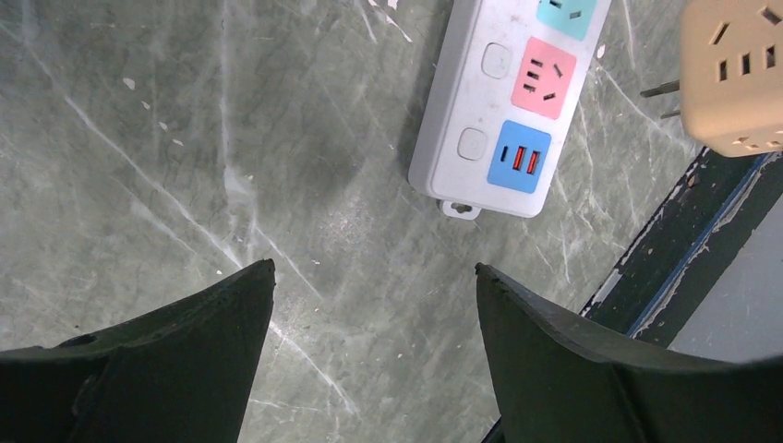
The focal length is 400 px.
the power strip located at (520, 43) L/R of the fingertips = Right
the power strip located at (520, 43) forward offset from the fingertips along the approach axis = 11.3 cm
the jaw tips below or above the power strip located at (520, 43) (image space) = Below
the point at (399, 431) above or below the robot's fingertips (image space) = Below
